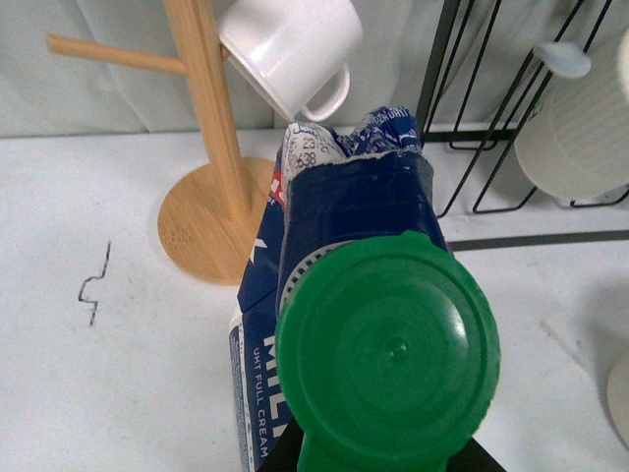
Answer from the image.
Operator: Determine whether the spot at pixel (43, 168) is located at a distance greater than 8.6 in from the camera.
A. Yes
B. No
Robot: A
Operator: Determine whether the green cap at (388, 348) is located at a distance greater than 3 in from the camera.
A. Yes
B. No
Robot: B
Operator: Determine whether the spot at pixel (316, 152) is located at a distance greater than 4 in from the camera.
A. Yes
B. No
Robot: B
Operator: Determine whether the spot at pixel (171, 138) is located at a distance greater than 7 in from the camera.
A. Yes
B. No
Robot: A
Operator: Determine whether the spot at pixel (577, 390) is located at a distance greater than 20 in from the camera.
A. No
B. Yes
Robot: A
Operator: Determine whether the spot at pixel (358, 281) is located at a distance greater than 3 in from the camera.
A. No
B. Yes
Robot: A
